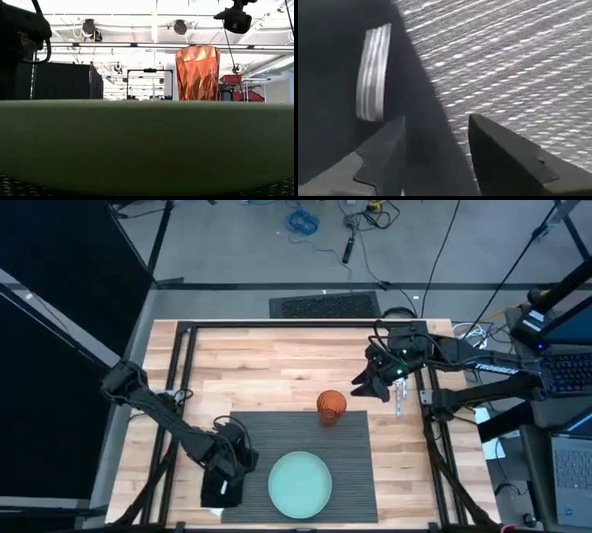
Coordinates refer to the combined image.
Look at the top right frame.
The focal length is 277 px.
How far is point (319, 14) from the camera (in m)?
0.13
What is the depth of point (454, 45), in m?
0.14
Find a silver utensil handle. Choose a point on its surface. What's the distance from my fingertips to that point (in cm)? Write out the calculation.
Where the fingertips would meet: at (438, 127), depth ≈ 11.0 cm
Silver utensil handle: at (374, 74), depth ≈ 12.8 cm
Ahead = object depth - fingertip depth = 12.8 - 11.0 = 1.8 cm
Right of the fingertips ≈ -2.8 cm
Down from the fingertips ≈ -2.1 cm
Total distance = sqrt(ahead^2 + right^2 + down^2) = sqrt(1.8^2 + (-2.8)^2 + (-2.1)^2) = 3.9 cm
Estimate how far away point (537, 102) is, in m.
0.15
